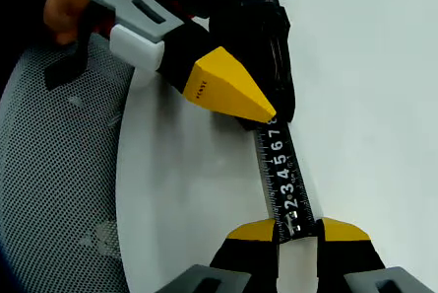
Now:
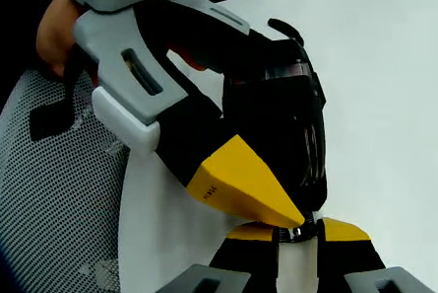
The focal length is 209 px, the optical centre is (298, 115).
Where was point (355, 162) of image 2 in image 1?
[327, 89]
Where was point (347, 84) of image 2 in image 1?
[321, 27]
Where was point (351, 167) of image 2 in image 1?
[324, 93]
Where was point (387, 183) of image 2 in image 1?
[357, 107]
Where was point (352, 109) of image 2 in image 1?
[325, 47]
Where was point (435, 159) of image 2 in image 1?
[404, 90]
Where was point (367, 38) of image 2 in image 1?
out of view
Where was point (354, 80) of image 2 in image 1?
[327, 24]
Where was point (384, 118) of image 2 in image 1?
[354, 54]
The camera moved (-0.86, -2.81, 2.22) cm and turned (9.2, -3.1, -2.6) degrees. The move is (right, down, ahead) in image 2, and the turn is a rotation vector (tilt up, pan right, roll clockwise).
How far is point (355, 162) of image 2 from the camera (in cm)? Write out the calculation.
Same point in image 1: (327, 89)
Lens distortion: small
Corrected for the turn = (327, 89) rotated by (-9.2, 3.1, 2.6) degrees = (339, 124)
Parallax in y = 124 − 162 = -38 px
Pixels from centre = 124 − 115 = 9 px
Depth = (focal length × move down − pixels from centre × move ahead) ÷ parallax = (209 × (-2.81) − 9 × 2.22) ÷ (-38) = (-587.29 − 19.98) ÷ (-38) = -607.27 ÷ (-38) = 16.0 cm
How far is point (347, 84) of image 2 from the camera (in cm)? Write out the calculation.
Same point in image 1: (321, 27)
Lens distortion: too large to triangulate
Depth ≈ 19.9 cm
